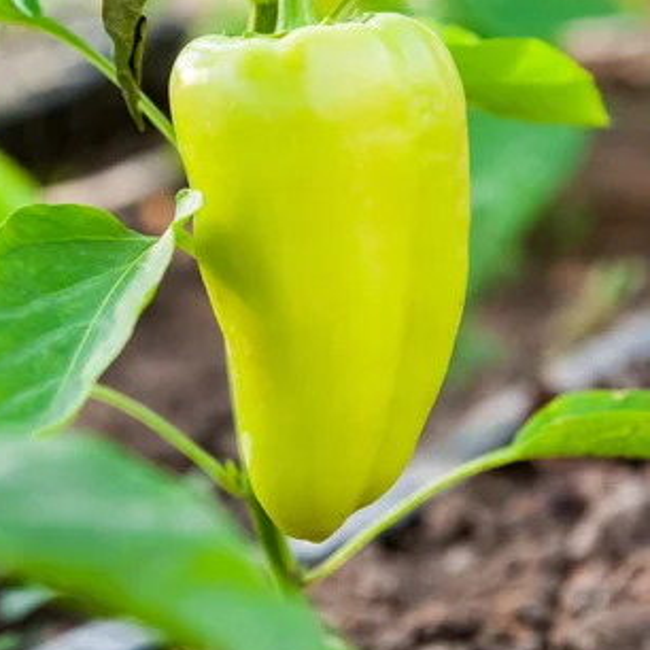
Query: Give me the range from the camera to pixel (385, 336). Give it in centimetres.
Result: 48.2
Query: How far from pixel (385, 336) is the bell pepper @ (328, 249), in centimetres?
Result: 2.7
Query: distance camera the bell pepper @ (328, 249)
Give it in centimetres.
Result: 46.7
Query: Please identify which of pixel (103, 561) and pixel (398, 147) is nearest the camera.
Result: pixel (103, 561)
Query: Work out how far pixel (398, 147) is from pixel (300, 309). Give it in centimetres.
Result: 3.9
